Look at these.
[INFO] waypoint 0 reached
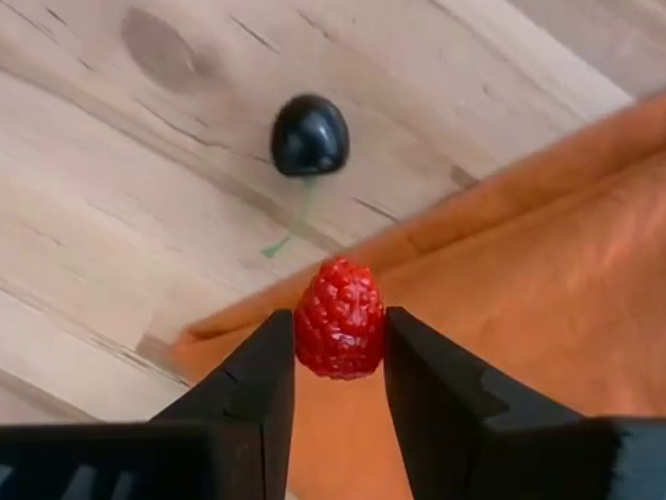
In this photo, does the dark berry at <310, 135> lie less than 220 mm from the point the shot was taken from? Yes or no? yes
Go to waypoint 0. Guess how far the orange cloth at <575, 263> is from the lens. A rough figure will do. That's 157 mm.
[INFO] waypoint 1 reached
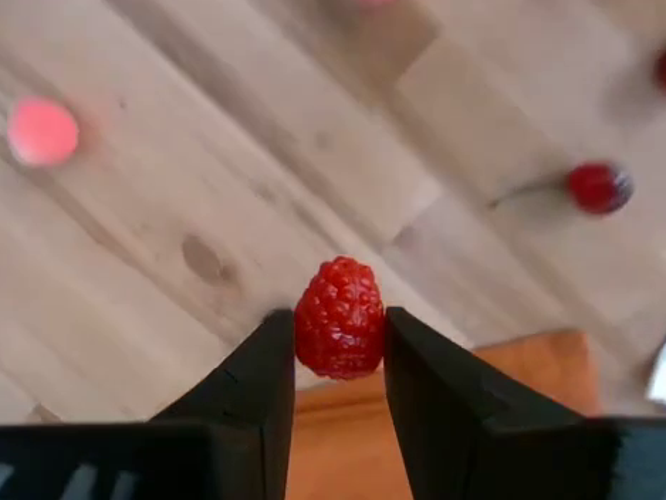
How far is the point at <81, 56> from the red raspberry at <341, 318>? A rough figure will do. 189 mm or so.
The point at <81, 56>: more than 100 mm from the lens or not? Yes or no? yes
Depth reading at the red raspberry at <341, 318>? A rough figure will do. Approximately 99 mm.
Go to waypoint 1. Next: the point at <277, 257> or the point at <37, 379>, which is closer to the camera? Looks like the point at <277, 257>.
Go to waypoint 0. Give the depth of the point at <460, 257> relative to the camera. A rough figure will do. 156 mm from the camera.
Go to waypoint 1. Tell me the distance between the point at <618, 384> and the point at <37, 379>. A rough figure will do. Around 325 mm.
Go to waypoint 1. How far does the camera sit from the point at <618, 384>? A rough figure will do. Roughly 239 mm.
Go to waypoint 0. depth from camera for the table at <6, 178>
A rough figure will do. The camera is 155 mm from the table at <6, 178>.
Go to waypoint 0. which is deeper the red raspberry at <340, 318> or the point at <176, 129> My answer is the point at <176, 129>.
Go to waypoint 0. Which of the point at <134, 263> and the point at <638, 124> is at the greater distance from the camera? That would be the point at <134, 263>.
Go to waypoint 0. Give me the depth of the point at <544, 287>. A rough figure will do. Maybe 160 mm.
